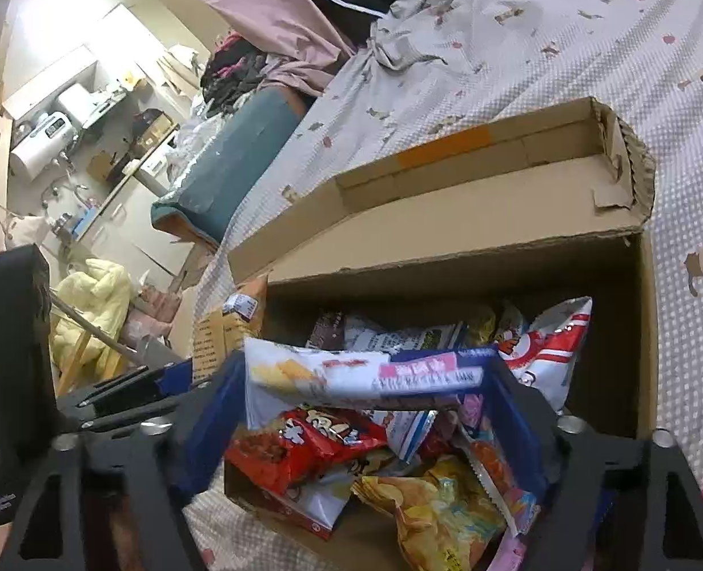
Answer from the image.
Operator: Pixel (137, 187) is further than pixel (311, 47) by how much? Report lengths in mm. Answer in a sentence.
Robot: Measured from the camera, pixel (137, 187) sits behind pixel (311, 47) by 1438 millimeters.
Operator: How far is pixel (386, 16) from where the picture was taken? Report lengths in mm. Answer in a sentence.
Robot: The camera depth at pixel (386, 16) is 908 millimeters.
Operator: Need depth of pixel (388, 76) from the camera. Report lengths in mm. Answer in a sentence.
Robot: Pixel (388, 76) has a depth from the camera of 775 millimeters.
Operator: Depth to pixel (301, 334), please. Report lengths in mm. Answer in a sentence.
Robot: Pixel (301, 334) lies at roughly 320 millimeters from the camera.
